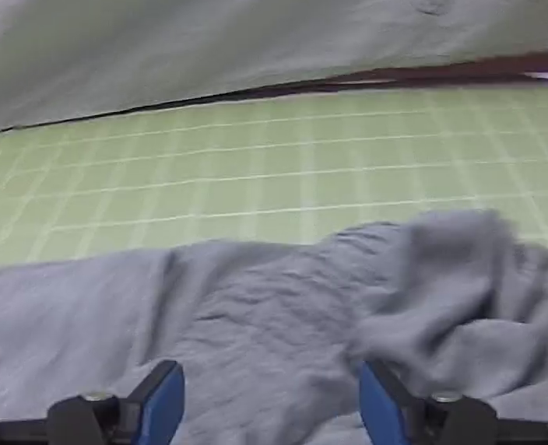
- checking depth order, the spot at x=336, y=366 or the spot at x=94, y=134 nearer the camera?
- the spot at x=336, y=366
- From where the camera sits, does the spot at x=50, y=242 lie nearer than the spot at x=522, y=311? (yes/no)
- no
- 0.1 meters: is the spot at x=73, y=442 farther than that from the camera? (yes/no)
- no
- Distance from camera: which is greater, the spot at x=257, y=289 or the spot at x=26, y=67?
- the spot at x=26, y=67
